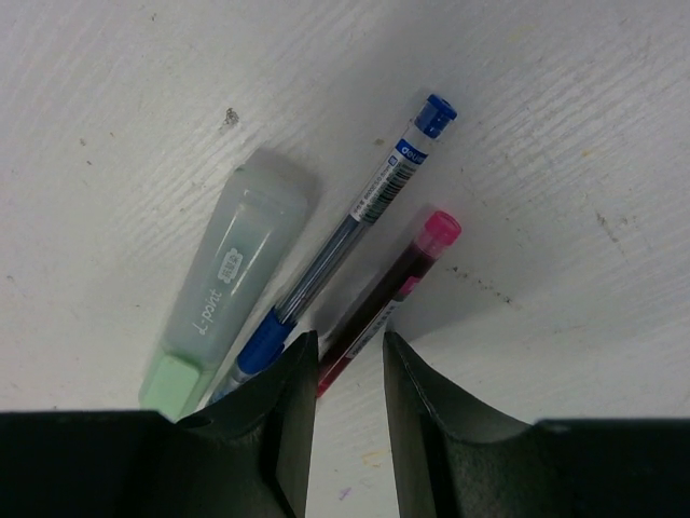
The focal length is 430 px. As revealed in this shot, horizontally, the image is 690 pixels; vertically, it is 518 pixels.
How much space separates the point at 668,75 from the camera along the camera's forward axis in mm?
97

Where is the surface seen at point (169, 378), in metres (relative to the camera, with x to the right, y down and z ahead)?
(-0.067, 0.041, 0.154)

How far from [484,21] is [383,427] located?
15.1cm

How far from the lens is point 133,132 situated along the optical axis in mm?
121

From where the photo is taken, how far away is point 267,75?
108 millimetres

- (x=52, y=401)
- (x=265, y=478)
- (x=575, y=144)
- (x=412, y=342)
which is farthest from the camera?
(x=52, y=401)

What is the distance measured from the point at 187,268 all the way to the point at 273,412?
0.082m

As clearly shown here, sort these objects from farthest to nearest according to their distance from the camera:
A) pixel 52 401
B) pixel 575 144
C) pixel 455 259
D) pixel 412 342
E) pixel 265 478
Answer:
pixel 52 401 > pixel 412 342 > pixel 455 259 > pixel 575 144 > pixel 265 478

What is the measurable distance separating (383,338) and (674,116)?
0.103 metres

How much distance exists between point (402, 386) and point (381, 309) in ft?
0.116

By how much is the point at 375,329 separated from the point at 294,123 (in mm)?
71

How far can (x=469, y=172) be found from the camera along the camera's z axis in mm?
115

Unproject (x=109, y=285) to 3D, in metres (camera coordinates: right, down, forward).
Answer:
(-0.090, 0.007, 0.155)

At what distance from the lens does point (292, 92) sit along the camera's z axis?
0.360 ft

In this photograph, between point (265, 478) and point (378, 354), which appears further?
point (378, 354)

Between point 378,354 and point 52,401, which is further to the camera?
point 52,401

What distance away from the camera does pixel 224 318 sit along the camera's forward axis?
139 millimetres

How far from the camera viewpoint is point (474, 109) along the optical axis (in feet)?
0.349

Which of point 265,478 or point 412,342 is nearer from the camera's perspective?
point 265,478

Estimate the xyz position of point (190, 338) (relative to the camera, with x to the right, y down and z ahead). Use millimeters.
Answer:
(-56, 25, 144)

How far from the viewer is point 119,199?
134mm

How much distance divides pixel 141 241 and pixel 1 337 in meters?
0.096

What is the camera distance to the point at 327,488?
210 millimetres
